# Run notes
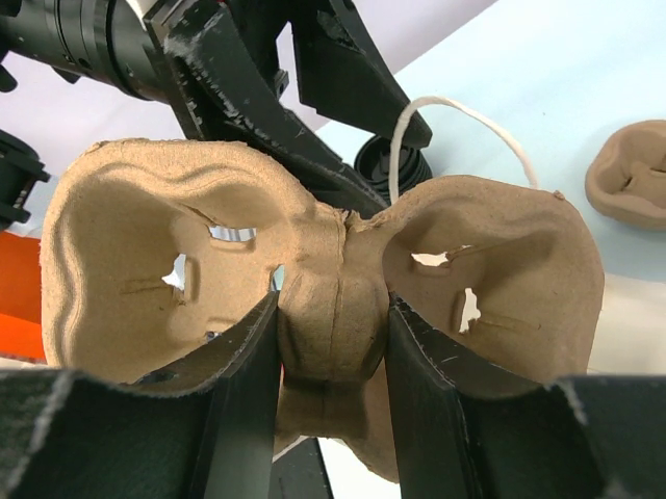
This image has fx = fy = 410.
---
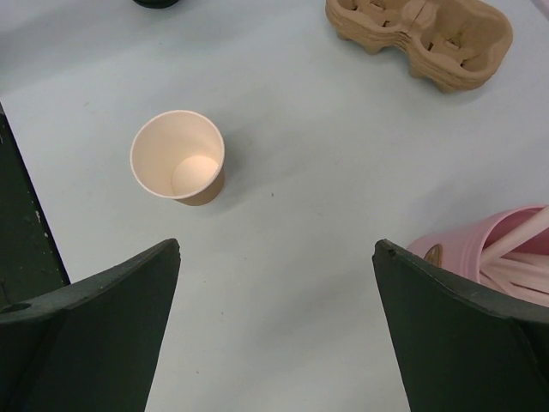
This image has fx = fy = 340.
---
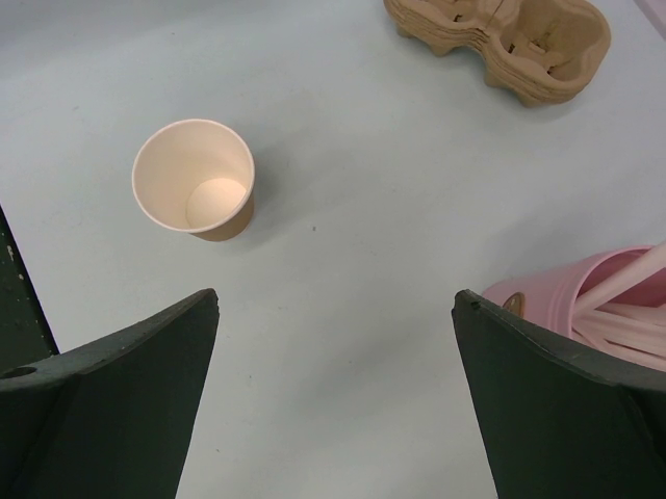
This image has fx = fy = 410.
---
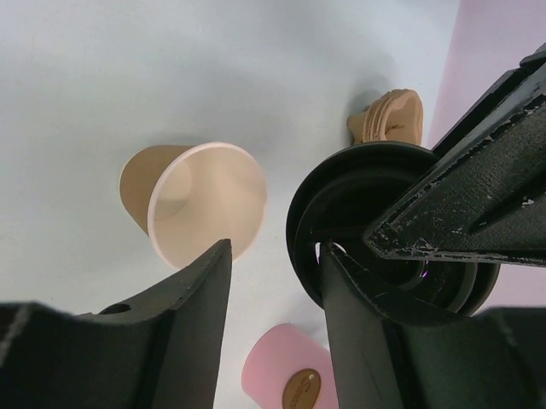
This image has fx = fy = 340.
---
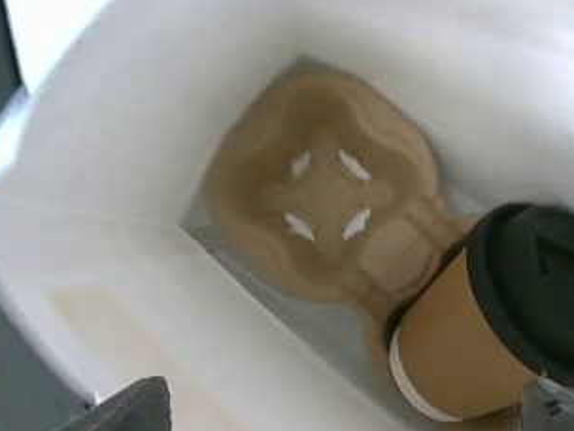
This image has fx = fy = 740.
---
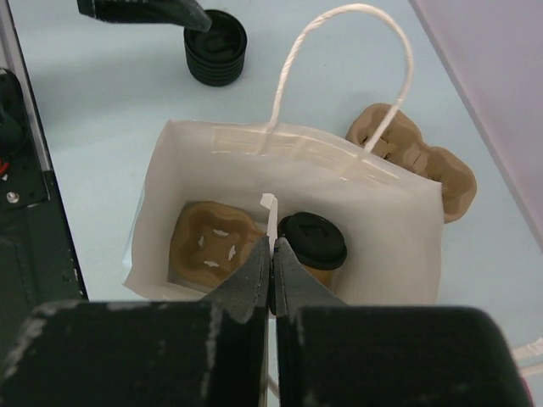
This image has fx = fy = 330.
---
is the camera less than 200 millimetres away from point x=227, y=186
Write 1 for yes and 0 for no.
0
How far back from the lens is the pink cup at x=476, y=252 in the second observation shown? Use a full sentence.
From where the picture was taken, the pink cup at x=476, y=252 in the second observation shown is about 232 millimetres away.
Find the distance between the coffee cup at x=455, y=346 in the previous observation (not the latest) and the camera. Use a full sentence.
The depth of the coffee cup at x=455, y=346 in the previous observation (not the latest) is 333 millimetres.
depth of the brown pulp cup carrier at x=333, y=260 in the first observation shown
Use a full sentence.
Relative to the camera, the brown pulp cup carrier at x=333, y=260 in the first observation shown sits at a depth of 124 millimetres.
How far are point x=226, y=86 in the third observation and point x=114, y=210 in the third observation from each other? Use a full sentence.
Measured in 3D, the distance from point x=226, y=86 in the third observation to point x=114, y=210 in the third observation is 164 millimetres.
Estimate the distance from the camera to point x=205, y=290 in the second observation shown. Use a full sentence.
Point x=205, y=290 in the second observation shown sits 369 millimetres from the camera.
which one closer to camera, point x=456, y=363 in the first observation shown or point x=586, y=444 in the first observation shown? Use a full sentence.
Weighing point x=456, y=363 in the first observation shown against point x=586, y=444 in the first observation shown for camera distance, the nearer is point x=586, y=444 in the first observation shown.
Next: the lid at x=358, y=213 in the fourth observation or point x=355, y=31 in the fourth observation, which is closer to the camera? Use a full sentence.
Looking at the lid at x=358, y=213 in the fourth observation and point x=355, y=31 in the fourth observation, what sits nearer the lens is the lid at x=358, y=213 in the fourth observation.
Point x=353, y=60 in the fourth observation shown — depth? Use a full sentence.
The z-distance from the camera to point x=353, y=60 in the fourth observation shown is 414 millimetres.
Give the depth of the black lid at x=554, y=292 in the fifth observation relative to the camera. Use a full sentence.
The camera is separated from the black lid at x=554, y=292 in the fifth observation by 311 millimetres.
